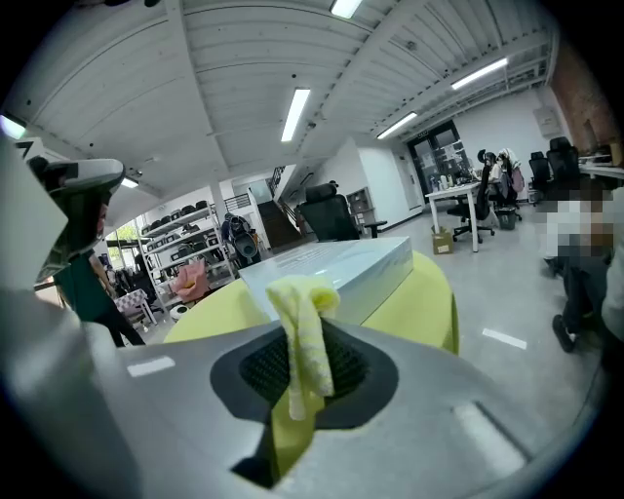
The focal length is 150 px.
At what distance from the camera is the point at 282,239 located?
5918 millimetres

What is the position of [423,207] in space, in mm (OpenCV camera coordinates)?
(3913, -1292, 4178)

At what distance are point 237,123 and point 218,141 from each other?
0.56 meters

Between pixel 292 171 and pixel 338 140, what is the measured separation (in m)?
1.71

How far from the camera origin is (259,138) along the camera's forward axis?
2.54 meters

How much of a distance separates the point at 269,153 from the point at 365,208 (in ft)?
9.40

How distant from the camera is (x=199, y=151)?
2094 millimetres

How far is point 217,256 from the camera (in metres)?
3.16

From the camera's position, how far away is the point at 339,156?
3.80m

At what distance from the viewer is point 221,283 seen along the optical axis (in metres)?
2.92

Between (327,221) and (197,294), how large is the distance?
2521mm

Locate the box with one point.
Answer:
[331,269]

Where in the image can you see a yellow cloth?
(302, 327)

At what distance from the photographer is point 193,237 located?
270.9 centimetres

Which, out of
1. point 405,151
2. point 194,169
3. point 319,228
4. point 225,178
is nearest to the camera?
point 319,228

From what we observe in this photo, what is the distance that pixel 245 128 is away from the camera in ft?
6.12

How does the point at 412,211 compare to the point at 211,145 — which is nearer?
the point at 211,145

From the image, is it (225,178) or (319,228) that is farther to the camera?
(225,178)

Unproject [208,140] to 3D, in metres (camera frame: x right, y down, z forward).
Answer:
(-1.777, -1.835, 1.947)
